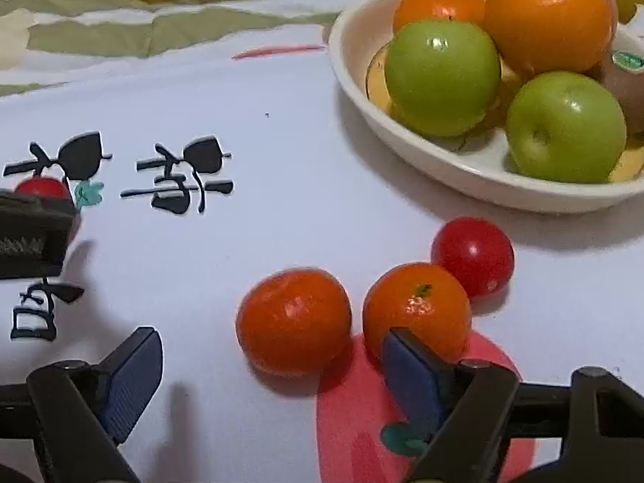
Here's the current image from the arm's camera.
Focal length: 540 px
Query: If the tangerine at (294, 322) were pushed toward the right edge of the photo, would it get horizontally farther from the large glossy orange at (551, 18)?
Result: no
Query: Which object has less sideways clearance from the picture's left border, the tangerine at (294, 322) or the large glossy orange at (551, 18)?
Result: the tangerine
